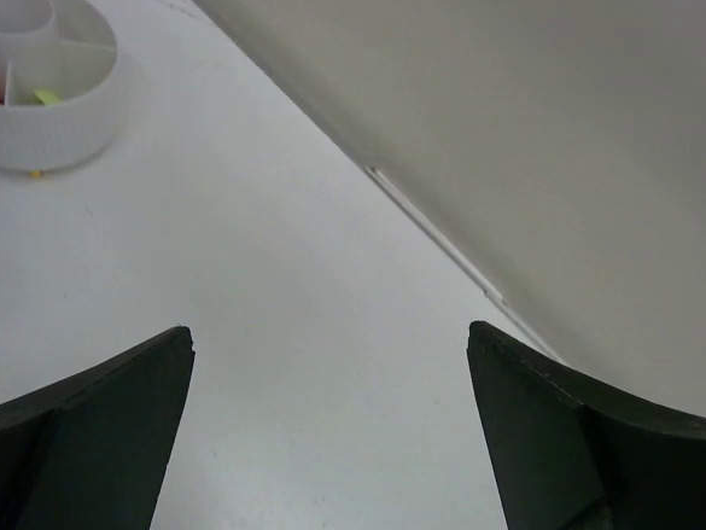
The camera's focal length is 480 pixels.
Looking through the camera, pixel [139, 129] is about 473 mm away.
Checking pixel [566, 505] against pixel [427, 483], the one with less depth is pixel [566, 505].
The camera is separated from pixel [202, 390] by 380 mm.
In this photo, of pixel [437, 326] and pixel [243, 0], the one closer to the camera is pixel [437, 326].
